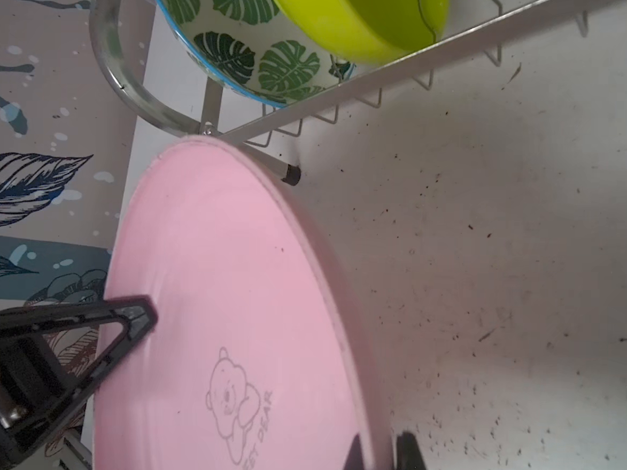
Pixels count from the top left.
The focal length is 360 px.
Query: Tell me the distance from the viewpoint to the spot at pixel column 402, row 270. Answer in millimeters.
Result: I'd estimate 225 mm.
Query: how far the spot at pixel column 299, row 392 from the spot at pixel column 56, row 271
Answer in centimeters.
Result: Best guess: 65.2 cm.
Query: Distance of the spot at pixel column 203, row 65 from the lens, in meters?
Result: 0.201 m.
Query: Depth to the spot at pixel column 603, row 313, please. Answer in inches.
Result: Looks like 5.5 in.
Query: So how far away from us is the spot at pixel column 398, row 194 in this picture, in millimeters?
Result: Roughly 239 mm.
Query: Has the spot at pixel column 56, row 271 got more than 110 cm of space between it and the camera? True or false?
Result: False.
